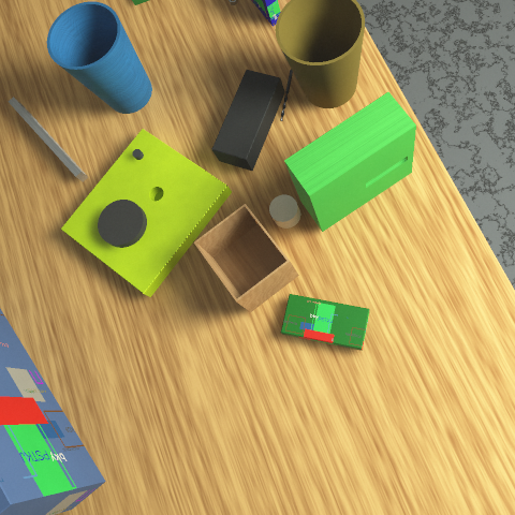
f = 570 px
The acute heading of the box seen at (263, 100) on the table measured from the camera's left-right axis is 68 deg.
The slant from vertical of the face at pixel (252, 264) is 90 deg.
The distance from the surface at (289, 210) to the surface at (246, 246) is 58 mm.
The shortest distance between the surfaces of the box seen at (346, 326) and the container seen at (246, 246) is 12 mm.
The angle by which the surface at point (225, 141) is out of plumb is 90 deg.
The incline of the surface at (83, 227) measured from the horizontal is 0 deg.
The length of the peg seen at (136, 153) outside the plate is 7 mm.
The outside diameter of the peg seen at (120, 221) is 49 mm.
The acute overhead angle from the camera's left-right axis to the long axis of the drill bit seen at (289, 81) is 79 deg.
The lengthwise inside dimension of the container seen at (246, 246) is 67 mm.
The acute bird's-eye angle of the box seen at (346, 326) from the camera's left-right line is 14 deg.
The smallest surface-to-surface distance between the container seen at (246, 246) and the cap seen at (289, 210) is 14 mm.
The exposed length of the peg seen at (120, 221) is 10 mm.
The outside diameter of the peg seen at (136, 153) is 10 mm.
